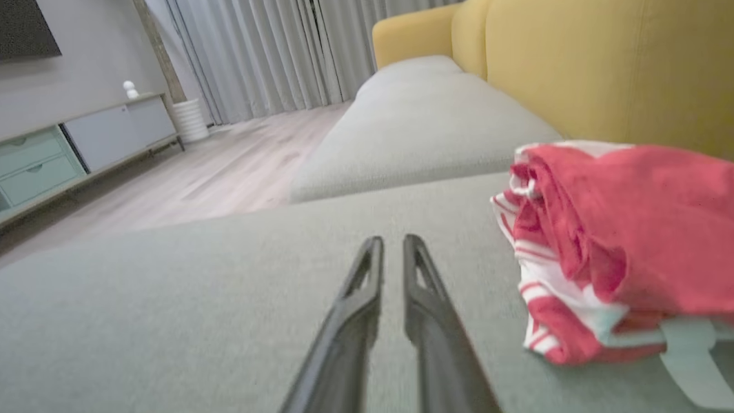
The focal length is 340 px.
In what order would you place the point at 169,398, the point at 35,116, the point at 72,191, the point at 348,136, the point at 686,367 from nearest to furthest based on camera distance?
the point at 686,367 < the point at 169,398 < the point at 348,136 < the point at 35,116 < the point at 72,191

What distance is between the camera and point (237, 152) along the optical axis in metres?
2.558

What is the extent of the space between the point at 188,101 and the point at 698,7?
3.480 meters

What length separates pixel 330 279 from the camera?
28.6cm

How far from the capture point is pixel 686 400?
0.490 ft

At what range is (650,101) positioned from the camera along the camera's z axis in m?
0.476

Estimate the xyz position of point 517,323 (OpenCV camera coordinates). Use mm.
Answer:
(96, 74, 208)

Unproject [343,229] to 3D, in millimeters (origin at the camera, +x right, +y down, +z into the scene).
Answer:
(-25, 24, 364)

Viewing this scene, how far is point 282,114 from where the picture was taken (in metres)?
3.719

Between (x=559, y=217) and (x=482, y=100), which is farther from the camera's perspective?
(x=482, y=100)

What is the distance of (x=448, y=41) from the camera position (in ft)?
8.224

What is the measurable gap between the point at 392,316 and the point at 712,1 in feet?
1.908

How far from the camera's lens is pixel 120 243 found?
0.487 metres

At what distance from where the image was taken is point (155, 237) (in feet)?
1.553

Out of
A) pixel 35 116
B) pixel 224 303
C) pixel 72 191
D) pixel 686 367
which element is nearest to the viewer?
pixel 686 367

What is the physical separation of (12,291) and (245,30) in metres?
3.674

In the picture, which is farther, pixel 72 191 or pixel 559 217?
pixel 72 191

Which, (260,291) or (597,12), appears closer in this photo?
(260,291)

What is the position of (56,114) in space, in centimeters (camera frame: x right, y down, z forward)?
(-201.3, -59.8, 227.7)

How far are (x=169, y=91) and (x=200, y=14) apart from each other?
0.905m

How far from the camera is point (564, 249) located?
0.175 meters

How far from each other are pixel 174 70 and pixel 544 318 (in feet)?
12.312

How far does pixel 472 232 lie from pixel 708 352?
0.584 feet
